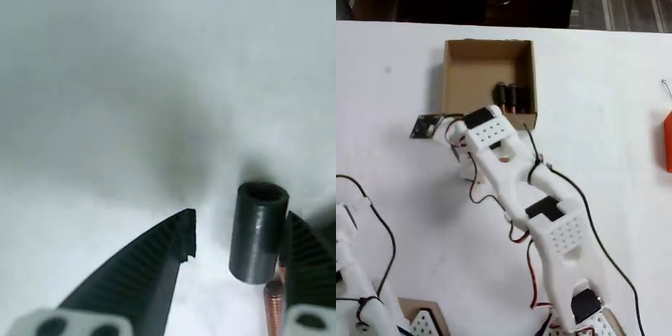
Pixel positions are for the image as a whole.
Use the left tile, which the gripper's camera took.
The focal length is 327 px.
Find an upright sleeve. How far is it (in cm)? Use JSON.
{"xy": [260, 233], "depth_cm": 11.1}
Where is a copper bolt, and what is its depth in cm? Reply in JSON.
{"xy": [274, 309], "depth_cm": 13.6}
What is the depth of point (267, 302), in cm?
13.9
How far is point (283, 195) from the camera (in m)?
0.112
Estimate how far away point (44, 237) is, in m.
0.131
